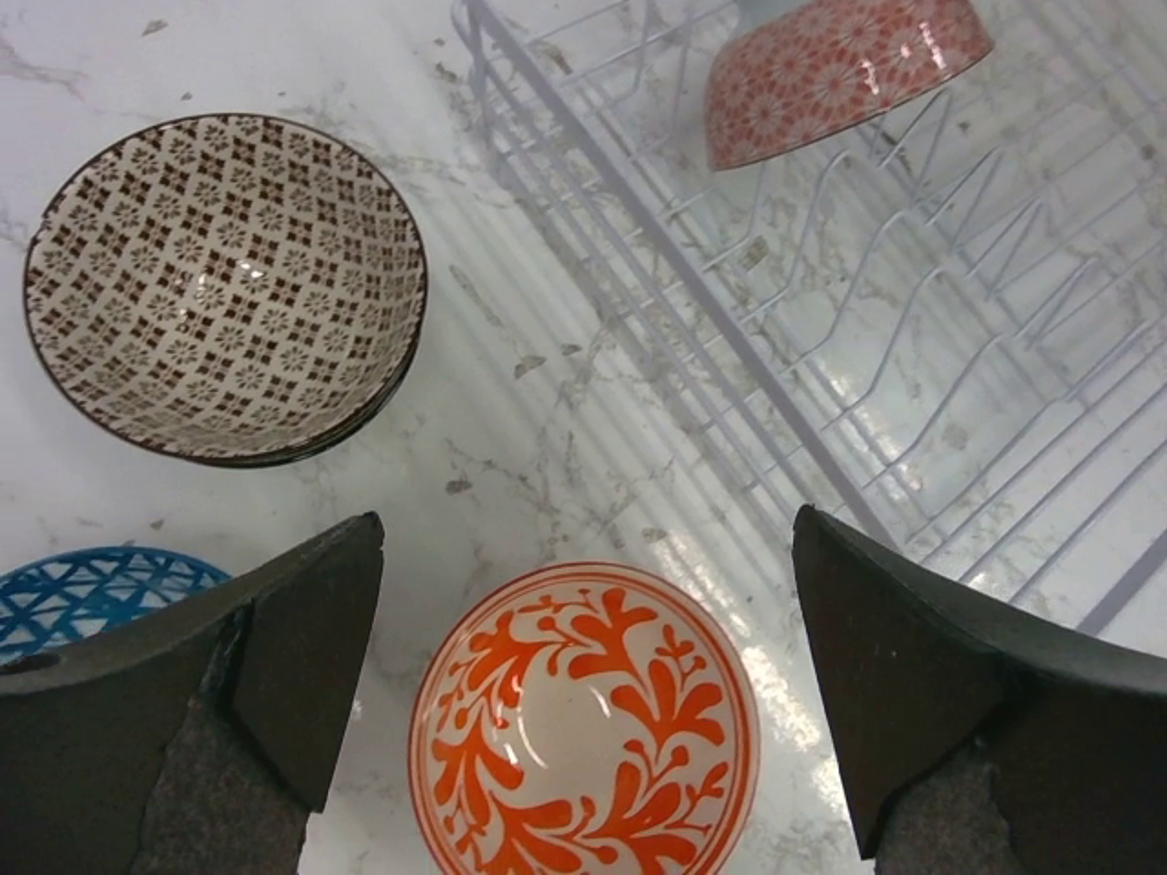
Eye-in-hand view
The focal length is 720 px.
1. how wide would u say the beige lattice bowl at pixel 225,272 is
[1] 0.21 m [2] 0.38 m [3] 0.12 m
3
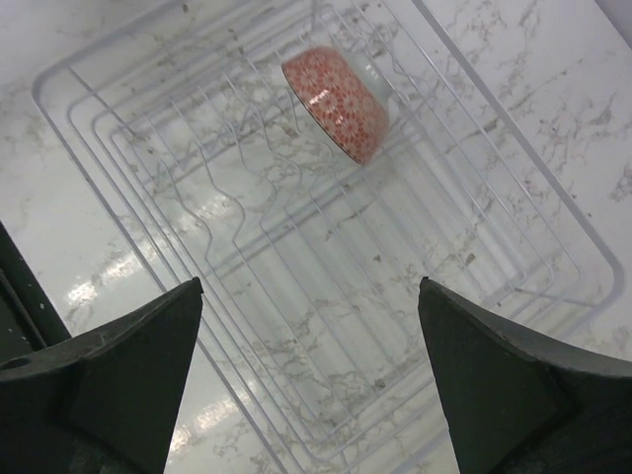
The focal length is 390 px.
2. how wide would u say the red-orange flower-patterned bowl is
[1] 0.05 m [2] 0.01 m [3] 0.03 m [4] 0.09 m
4
